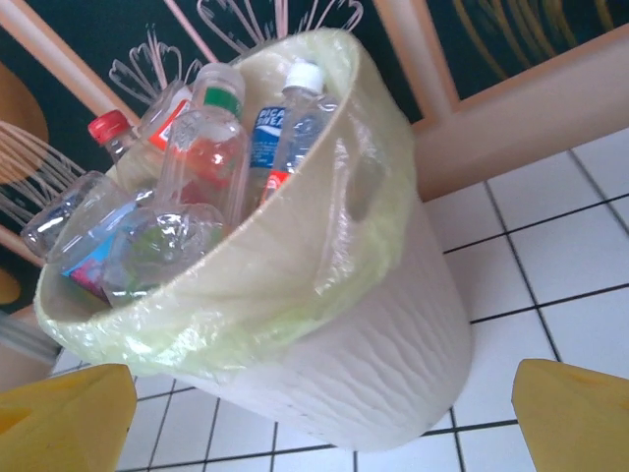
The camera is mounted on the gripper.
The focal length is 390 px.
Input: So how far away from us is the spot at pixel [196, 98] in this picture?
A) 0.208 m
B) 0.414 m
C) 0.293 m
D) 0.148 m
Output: C) 0.293 m
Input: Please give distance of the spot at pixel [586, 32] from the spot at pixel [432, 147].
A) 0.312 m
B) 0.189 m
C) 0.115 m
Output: B) 0.189 m
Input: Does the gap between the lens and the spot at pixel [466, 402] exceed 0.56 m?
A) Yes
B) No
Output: B) No
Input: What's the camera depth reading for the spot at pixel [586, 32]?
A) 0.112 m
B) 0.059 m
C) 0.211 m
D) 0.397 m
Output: D) 0.397 m
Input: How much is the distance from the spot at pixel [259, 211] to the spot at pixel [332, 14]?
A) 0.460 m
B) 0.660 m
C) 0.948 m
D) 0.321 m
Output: D) 0.321 m
